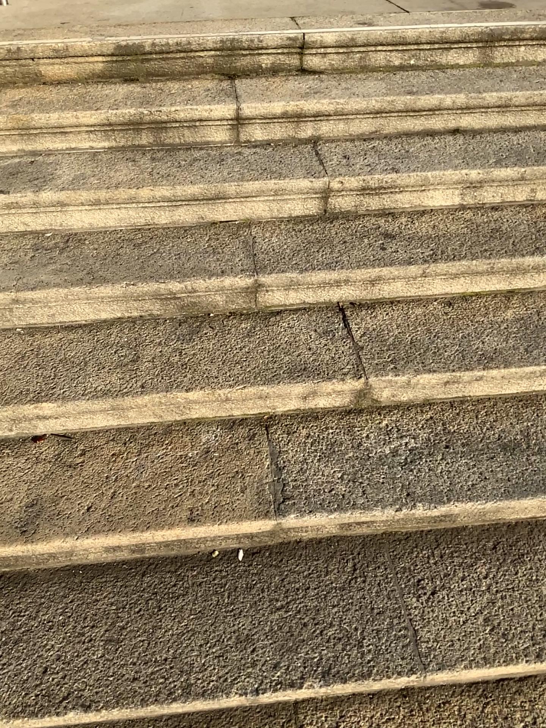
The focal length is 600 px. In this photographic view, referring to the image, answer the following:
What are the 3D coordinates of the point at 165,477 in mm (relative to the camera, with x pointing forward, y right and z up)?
(1448, -257, -292)

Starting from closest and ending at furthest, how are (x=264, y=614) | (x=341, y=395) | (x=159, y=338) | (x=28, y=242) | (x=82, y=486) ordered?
(x=264, y=614), (x=82, y=486), (x=341, y=395), (x=159, y=338), (x=28, y=242)

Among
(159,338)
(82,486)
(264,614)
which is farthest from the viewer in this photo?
(159,338)

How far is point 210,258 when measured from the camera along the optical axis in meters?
1.73

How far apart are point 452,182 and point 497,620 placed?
1.30 m

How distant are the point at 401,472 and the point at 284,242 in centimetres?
77

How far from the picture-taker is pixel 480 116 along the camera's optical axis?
2.04 m

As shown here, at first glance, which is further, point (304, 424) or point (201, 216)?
point (201, 216)

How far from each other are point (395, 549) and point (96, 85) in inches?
71.1

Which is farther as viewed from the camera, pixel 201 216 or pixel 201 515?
pixel 201 216

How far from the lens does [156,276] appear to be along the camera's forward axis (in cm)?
167

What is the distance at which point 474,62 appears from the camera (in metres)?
2.25

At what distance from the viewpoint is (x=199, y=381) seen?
1528 mm

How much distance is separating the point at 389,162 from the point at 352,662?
1431mm

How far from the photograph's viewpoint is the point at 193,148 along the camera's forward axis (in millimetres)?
2021

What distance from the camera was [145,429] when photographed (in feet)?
5.20

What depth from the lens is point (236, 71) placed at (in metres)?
2.17

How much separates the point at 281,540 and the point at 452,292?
34.4 inches

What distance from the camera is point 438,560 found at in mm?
1410

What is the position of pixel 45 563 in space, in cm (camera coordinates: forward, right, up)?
(136, -51, -47)

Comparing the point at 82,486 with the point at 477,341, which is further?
the point at 477,341

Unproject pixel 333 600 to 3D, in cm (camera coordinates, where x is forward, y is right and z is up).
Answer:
(133, 13, -54)

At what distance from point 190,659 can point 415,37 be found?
2123 mm
